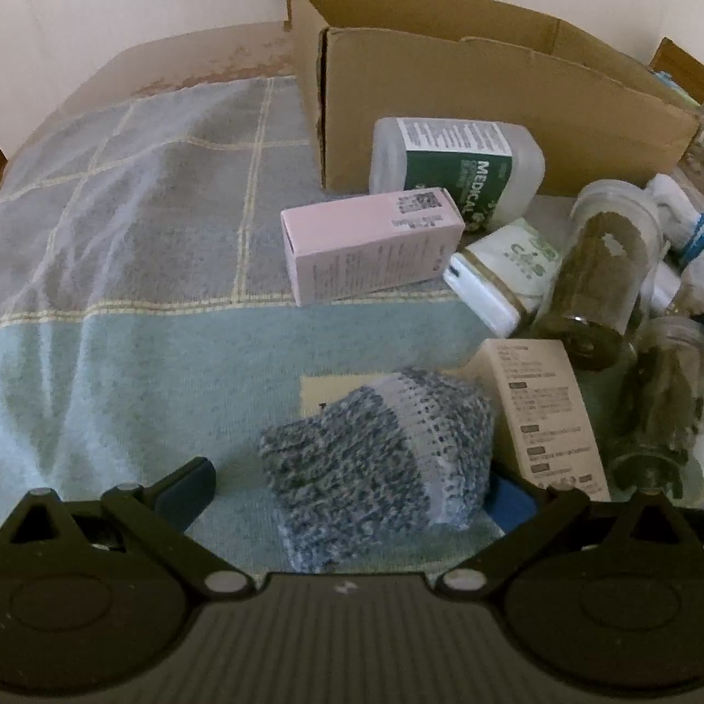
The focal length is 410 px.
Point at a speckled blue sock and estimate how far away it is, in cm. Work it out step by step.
Location: (378, 458)
Edges: (273, 495), (492, 432)
Size in pixels = sqrt((492 - 273)**2 + (495 - 432)**2) = 228 px
Physical size ~ 7.2 cm
Depth = focal length * physical size / size in pixels = 410 * 7.2 / 228 = 12.9 cm
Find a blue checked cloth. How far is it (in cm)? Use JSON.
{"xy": [78, 338], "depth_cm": 17.2}
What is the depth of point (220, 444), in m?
0.155
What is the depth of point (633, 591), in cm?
4.7
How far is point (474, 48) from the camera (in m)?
0.144
